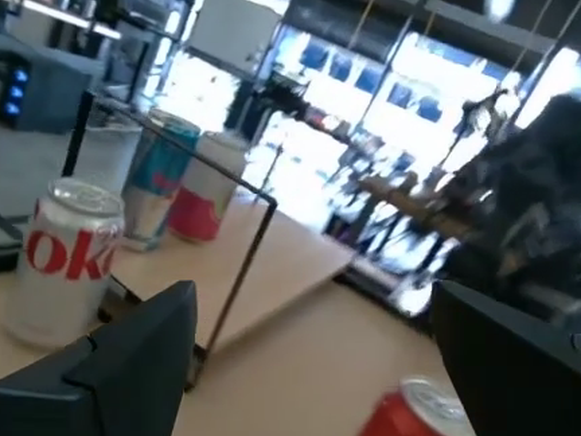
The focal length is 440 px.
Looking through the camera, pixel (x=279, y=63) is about 372 cm away.
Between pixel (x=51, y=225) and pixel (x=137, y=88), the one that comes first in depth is pixel (x=51, y=225).
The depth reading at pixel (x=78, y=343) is 7 cm.
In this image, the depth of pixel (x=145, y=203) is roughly 40 cm.
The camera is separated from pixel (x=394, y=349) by 57 cm.
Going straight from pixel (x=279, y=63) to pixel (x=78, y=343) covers 388 cm.
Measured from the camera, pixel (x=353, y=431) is 40 cm away.
